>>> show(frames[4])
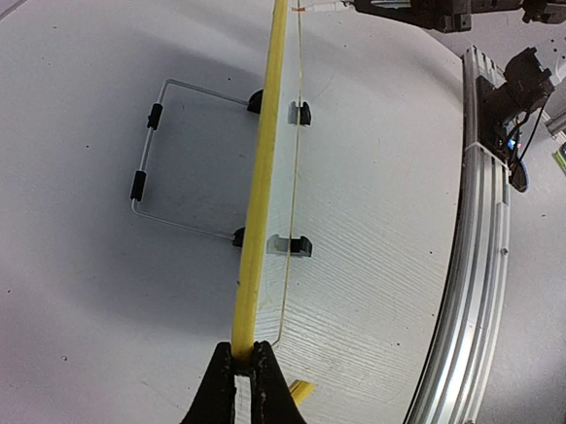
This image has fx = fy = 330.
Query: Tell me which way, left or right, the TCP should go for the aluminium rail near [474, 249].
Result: Hmm, right.
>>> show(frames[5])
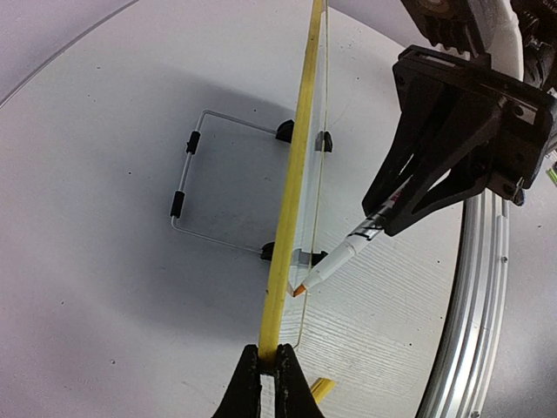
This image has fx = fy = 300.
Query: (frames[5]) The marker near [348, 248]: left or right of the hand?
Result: Right!
